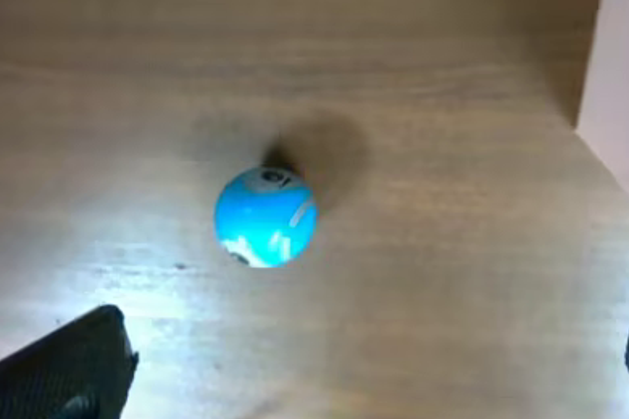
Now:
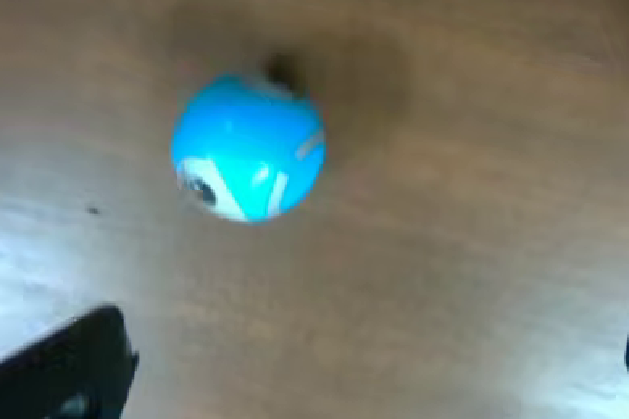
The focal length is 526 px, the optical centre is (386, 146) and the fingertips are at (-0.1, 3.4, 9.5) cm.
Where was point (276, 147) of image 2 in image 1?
[278, 222]
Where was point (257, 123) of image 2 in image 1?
[262, 209]
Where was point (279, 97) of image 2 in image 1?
[272, 190]
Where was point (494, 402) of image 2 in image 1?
[483, 347]
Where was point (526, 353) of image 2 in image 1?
[496, 313]
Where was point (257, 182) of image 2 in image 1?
[271, 247]
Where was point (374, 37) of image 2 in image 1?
[333, 118]
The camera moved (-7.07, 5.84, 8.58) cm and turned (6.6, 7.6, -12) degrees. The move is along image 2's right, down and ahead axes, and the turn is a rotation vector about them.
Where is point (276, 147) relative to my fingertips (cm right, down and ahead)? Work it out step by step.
In image 1: (278, 222)
Lens distortion: small
Without the rotation = (278, 222) rotated by (-6.6, -7.6, 12) degrees = (179, 256)
Parallax in y = 256 - 147 = 109 px
Pixels from centre = 256 - 146 = 110 px
Depth = (focal length × move down - pixels from centre × move ahead) / parallax = (526 × 5.84 - 110 × 8.58) / 109 = (3071.84 - 943.8) / 109 = 2128.04 / 109 = 19.5 cm
Right of the camera = (x - centre x) × depth / focal length = (276 - 386) × 19.5 / 526 = -4.1 cm
Down from the camera = (y - centre y) × depth / focal length = (147 - 146) × 19.5 / 526 = 0.0 cm
From the fingertips = (right, down, depth) - fingertips = (-4.1, 0.0, 19.5) - (-0.1, 3.4, 9.5) = (-4.0, -3.4, 10.0) cm
Between the fingers? no
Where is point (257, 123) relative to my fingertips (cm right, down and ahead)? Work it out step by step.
In image 1: (262, 209)
Lens distortion: small
Without the rotation = (262, 209) rotated by (-6.6, -7.6, 12) degrees = (165, 239)
Parallax in y = 239 - 123 = 116 px
Pixels from centre = 239 - 146 = 93 px
Depth = (focal length × move down - pixels from centre × move ahead) / parallax = (526 × 5.84 - 93 × 8.58) / 116 = (3071.84 - 797.94) / 116 = 2273.9 / 116 = 19.6 cm
Right of the camera = (x - centre x) × depth / focal length = (257 - 386) × 19.6 / 526 = -4.8 cm
Down from the camera = (y - centre y) × depth / focal length = (123 - 146) × 19.6 / 526 = -0.9 cm
From the fingertips = (right, down, depth) - fingertips = (-4.8, -0.9, 19.6) - (-0.1, 3.4, 9.5) = (-4.7, -4.3, 10.1) cm
Between the fingers? no
